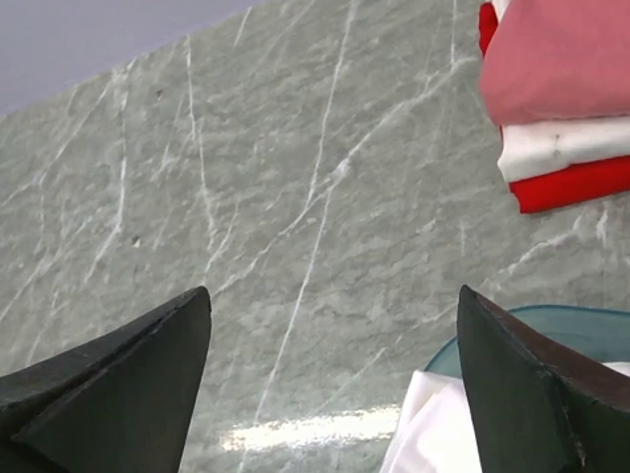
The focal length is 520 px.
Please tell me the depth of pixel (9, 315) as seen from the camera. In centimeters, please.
around 59.2 centimeters
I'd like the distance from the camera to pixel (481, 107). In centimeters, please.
around 42.1 centimeters
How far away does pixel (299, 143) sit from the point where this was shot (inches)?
around 19.6 inches
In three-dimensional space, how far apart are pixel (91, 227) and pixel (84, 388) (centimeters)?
around 55.0 centimeters
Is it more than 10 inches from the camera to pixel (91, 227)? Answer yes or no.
yes
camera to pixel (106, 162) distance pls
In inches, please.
around 24.8 inches
